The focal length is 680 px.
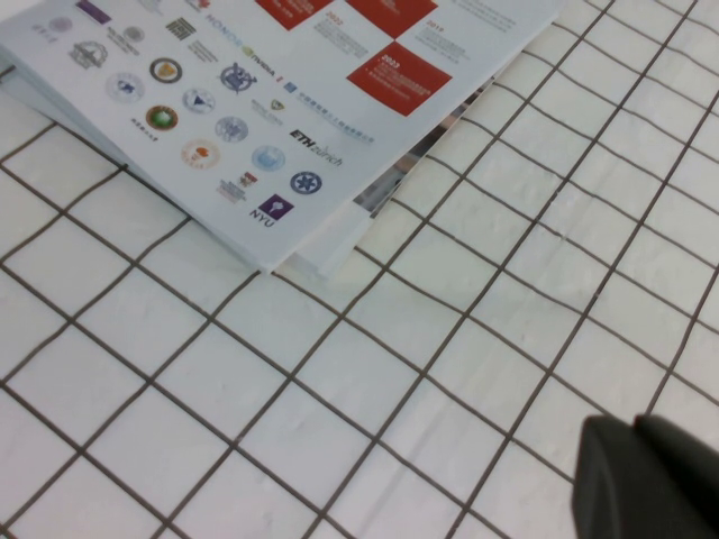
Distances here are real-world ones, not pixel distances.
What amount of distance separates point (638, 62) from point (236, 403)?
0.35m

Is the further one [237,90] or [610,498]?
[237,90]

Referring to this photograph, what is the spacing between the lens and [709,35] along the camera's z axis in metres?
0.48

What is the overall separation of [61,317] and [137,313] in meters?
0.03

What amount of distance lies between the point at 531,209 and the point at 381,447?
0.17m

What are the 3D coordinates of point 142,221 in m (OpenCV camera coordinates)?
(-0.108, -0.031, 0.343)

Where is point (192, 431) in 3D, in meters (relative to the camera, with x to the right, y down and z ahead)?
(-0.072, 0.064, 0.298)

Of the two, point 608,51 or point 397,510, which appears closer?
point 397,510

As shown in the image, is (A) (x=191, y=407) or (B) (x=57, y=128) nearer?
(A) (x=191, y=407)

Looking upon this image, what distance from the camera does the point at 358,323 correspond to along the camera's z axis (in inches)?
13.15

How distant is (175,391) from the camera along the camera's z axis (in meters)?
0.30

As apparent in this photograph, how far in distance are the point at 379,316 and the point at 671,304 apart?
6.22 inches

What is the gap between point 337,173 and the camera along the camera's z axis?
366 mm

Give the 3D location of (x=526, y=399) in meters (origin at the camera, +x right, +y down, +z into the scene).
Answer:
(0.081, 0.055, 0.326)

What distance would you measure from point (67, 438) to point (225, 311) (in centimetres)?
8.7

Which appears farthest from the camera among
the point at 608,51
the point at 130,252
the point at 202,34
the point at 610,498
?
the point at 608,51

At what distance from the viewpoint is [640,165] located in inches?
16.26

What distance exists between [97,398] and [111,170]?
12.3 cm

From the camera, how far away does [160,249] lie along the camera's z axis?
33.8cm

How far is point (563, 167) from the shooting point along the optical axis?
15.88 inches

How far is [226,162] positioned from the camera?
0.36 m

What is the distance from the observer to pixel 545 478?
309 mm

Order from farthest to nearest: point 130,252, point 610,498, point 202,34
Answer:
point 202,34 → point 130,252 → point 610,498
